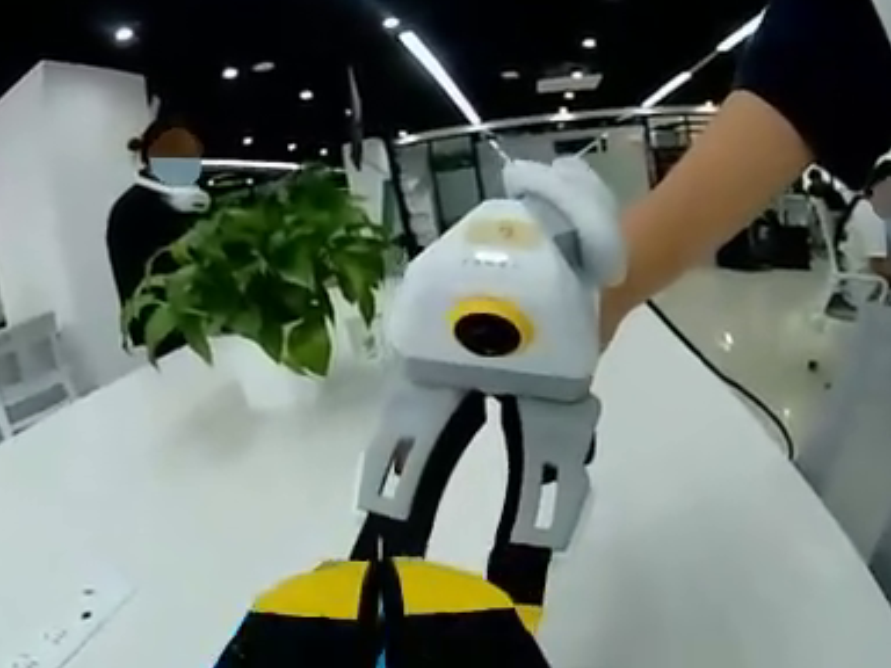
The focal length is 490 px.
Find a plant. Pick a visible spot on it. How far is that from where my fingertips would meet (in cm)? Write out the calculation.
Where the fingertips would meet: at (389, 569), depth: about 11.6 cm
Plant: at (261, 263), depth: about 59.0 cm
Ahead = object depth - fingertip depth = 59.0 - 11.6 = 47.4 cm
Right of the fingertips: about -14.6 cm
Down from the fingertips: about -15.3 cm
Total distance = sqrt(ahead^2 + right^2 + down^2) = sqrt(47.4^2 + (-14.6)^2 + (-15.3)^2) = 51.9 cm
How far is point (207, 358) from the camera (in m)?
0.674
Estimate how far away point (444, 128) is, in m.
5.534
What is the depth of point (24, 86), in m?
2.407
